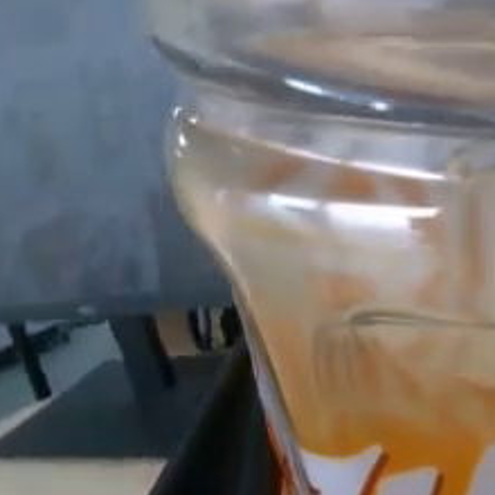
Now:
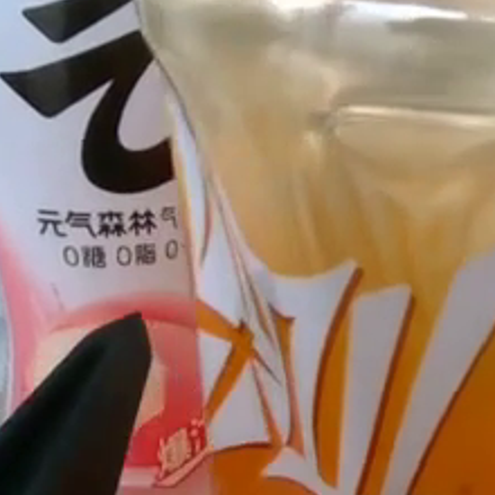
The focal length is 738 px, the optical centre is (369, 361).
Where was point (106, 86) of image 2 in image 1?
hidden
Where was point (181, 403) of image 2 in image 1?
out of view
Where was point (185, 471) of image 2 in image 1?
out of view
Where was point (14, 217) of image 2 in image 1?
out of view
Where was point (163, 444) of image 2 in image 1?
out of view
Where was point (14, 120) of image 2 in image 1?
hidden
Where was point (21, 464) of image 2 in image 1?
on the gripper
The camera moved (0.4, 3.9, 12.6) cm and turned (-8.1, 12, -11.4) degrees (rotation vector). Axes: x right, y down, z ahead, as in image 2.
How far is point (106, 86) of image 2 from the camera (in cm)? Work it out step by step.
In image 1: hidden, so can't triangulate
Depth: about 12.3 cm
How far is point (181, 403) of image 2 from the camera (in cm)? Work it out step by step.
In image 1: out of view, so can't triangulate
Depth: about 16.4 cm
